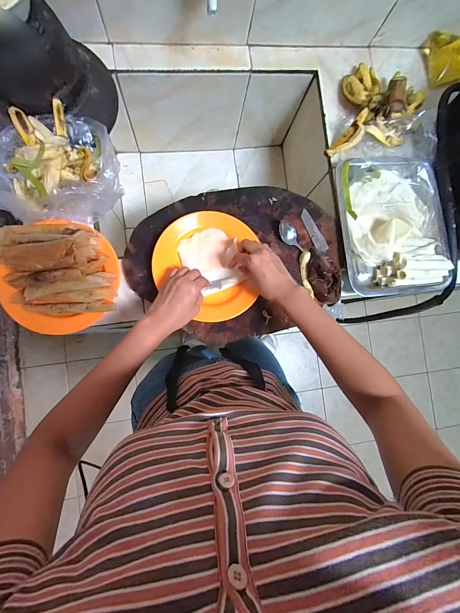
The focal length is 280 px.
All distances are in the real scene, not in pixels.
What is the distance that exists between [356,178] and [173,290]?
466mm

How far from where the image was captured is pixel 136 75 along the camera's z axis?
0.607m

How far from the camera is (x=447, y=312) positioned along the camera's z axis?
1462 millimetres

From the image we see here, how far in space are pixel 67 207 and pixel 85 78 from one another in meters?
0.248

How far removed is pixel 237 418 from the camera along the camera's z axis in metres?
0.269

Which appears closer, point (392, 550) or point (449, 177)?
point (392, 550)

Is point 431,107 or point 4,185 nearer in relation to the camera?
point 4,185

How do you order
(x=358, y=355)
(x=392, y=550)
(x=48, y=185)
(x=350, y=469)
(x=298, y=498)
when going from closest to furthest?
(x=392, y=550) < (x=298, y=498) < (x=350, y=469) < (x=358, y=355) < (x=48, y=185)

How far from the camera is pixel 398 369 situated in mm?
1438

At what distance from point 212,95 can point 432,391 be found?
1658 millimetres

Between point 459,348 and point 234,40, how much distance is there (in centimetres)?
170.8

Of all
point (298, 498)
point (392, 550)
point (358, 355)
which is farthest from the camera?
point (358, 355)

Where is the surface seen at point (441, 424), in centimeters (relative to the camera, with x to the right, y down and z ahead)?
(110.1, 61.5, 145.7)

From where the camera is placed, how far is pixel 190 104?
0.698m

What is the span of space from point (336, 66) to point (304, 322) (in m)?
0.641

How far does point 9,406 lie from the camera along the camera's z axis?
1.105 meters

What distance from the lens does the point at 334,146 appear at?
0.635 metres

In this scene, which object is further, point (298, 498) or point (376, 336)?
point (376, 336)

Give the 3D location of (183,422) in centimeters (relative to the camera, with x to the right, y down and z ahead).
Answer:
(-4.4, 10.9, 26.4)

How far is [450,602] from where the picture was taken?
14.6 cm

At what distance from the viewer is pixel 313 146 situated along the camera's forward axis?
72.5 centimetres

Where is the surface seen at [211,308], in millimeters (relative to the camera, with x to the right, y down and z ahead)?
(-36, 4, 535)

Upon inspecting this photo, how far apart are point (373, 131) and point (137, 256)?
0.568 m
